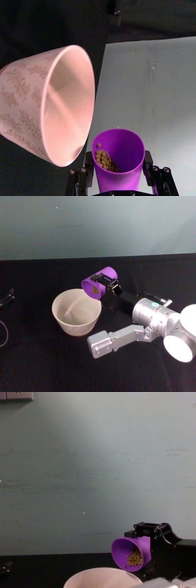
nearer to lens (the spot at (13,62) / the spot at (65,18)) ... The spot at (13,62).
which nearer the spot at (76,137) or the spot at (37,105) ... The spot at (37,105).
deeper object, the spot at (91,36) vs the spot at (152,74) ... The spot at (152,74).
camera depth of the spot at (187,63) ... 30.0 in.
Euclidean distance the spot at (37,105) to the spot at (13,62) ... 2.9 in.
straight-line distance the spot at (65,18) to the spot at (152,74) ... 23.3 in.
